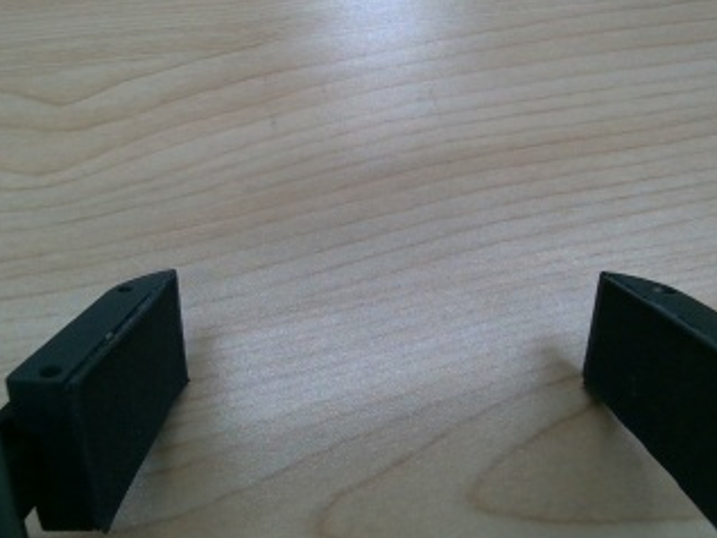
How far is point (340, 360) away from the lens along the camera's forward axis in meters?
0.104

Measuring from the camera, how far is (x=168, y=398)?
89 mm

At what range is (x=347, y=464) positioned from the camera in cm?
9.4

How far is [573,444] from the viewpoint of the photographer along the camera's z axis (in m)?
0.097

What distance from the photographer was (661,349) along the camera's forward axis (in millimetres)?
73

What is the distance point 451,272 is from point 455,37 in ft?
0.274

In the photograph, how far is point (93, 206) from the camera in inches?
4.71

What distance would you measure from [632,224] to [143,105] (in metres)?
0.134

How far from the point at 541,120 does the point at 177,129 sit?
0.331ft

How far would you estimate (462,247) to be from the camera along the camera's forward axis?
11.7cm

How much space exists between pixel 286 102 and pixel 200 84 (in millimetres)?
27

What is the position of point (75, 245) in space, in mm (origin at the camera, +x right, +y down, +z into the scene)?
(-68, -6, 114)

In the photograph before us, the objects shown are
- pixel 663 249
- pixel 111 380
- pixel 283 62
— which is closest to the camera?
pixel 111 380

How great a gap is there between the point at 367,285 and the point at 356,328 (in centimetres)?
1.1

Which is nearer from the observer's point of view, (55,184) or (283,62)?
(55,184)

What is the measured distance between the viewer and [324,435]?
0.096m

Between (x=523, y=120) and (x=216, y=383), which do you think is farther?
(x=523, y=120)

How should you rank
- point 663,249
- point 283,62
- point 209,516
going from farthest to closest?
1. point 283,62
2. point 663,249
3. point 209,516

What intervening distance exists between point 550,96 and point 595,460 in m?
0.099

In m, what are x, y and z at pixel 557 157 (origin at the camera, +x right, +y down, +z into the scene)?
(0.053, -0.030, 0.132)

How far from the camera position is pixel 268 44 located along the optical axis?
150mm

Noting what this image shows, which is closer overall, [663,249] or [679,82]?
[663,249]

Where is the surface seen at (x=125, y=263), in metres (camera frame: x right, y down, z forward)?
(-0.055, -0.001, 0.112)
